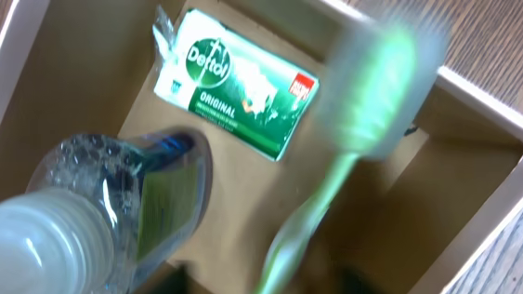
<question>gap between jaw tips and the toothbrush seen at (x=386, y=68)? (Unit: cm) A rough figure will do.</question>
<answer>8 centimeters</answer>
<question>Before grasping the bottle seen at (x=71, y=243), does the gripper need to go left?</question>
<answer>yes</answer>
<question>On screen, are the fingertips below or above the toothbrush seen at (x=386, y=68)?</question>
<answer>below</answer>
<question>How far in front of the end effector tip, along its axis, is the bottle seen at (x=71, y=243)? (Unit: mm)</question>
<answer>6 millimeters</answer>
